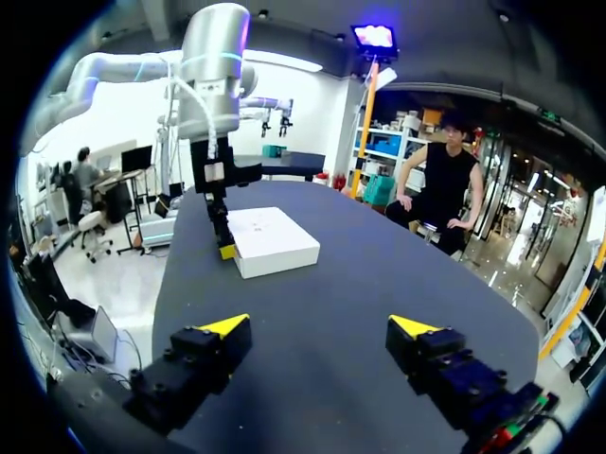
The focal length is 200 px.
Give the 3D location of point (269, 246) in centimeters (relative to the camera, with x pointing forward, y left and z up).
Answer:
(31.9, 7.8, -0.6)

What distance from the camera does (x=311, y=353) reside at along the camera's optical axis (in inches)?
8.07

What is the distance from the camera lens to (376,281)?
13.82 inches

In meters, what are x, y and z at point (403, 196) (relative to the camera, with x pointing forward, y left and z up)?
(1.328, -0.636, 0.342)

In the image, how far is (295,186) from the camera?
3.023ft

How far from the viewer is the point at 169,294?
0.230m

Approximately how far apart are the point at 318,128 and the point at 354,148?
2.639 feet

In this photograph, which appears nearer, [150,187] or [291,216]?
[291,216]

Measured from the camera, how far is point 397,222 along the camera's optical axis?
1.338m

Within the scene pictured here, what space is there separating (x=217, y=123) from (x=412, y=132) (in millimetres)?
3018

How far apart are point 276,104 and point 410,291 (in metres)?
1.562

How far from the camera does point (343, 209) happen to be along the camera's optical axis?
2.343 feet

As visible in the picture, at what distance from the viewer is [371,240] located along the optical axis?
50.7cm

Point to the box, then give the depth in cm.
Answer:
[274,240], 33.8 cm

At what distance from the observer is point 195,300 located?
236 millimetres

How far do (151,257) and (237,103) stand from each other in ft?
6.011

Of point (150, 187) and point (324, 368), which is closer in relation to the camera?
point (324, 368)

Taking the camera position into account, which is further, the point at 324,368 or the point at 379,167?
the point at 379,167
